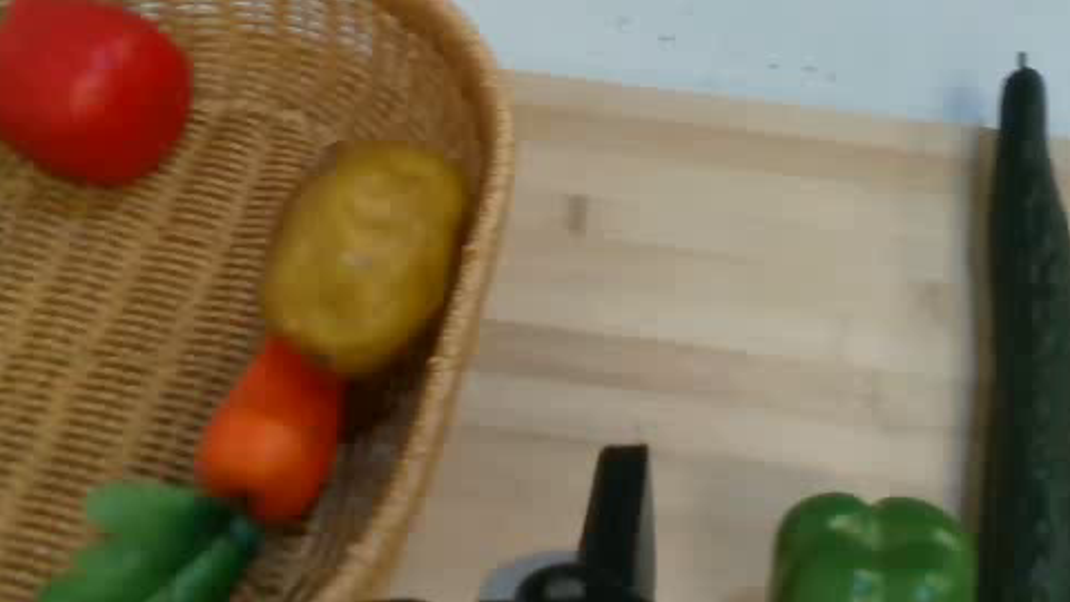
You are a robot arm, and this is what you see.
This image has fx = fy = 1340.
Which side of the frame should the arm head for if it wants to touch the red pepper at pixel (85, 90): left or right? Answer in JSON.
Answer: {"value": "left"}
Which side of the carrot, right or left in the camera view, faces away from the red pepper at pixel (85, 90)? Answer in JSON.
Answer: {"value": "right"}
